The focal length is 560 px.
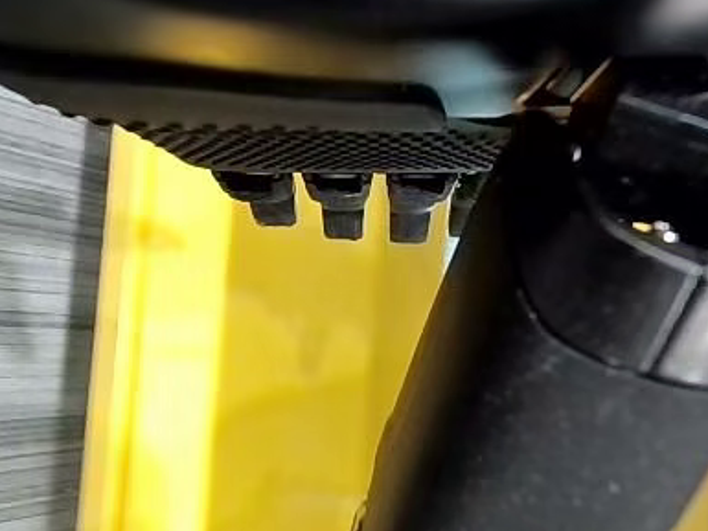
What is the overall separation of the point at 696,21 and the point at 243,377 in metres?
0.543

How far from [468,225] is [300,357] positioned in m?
0.547

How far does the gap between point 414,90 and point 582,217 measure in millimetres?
23

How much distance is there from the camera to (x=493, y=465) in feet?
0.234

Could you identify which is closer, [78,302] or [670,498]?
[670,498]

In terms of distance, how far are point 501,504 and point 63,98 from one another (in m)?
0.073

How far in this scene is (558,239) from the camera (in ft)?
0.202

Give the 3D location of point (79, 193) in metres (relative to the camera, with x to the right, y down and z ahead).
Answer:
(-0.302, -0.079, 0.643)

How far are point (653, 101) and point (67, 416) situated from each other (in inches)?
27.68

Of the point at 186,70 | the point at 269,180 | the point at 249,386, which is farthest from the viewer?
the point at 249,386

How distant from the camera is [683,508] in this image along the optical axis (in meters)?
0.066

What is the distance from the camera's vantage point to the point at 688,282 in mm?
56

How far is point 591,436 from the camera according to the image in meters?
0.066

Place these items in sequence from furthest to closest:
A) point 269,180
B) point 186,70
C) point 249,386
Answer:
point 249,386 → point 269,180 → point 186,70

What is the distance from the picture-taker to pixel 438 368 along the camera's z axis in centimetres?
7.6

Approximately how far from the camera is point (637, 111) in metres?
0.059

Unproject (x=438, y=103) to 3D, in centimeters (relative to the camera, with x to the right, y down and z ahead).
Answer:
(1.0, -1.9, 6.5)

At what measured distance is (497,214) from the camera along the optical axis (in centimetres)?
6.8

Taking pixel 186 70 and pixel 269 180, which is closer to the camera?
pixel 186 70

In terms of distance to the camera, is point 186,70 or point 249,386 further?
point 249,386

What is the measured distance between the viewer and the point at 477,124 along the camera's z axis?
0.235 feet

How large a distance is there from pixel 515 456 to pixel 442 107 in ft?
0.146

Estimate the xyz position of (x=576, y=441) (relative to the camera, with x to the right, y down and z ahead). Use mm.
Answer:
(27, 22, 67)
